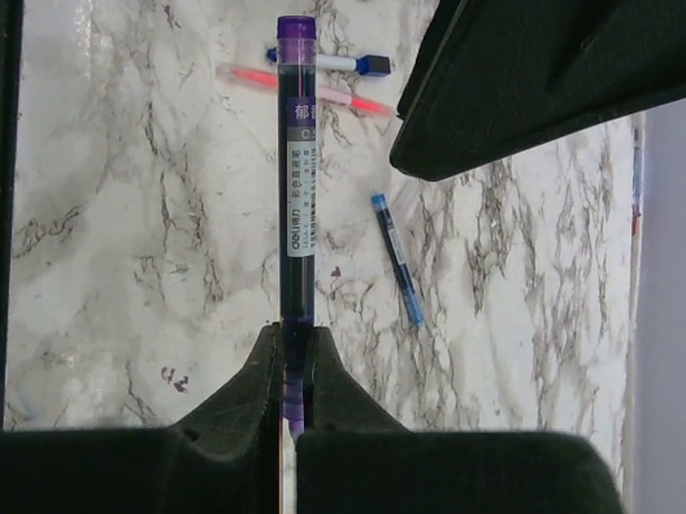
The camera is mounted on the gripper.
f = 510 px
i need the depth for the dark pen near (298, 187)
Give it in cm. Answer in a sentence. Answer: From the viewpoint of this photo, the dark pen near (298, 187) is 12.8 centimetres away.
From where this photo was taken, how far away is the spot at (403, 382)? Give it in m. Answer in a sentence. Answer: The distance from the camera to the spot at (403, 382) is 0.422 metres.
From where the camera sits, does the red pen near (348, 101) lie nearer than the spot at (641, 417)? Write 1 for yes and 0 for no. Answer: 1
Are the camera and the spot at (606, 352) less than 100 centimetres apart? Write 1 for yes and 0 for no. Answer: 1
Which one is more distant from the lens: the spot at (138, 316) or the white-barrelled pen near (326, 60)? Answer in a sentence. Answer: In this photo, of the spot at (138, 316) and the white-barrelled pen near (326, 60), the more distant one is the white-barrelled pen near (326, 60).
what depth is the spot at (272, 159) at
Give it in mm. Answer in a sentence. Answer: From the viewpoint of this photo, the spot at (272, 159) is 346 millimetres away.
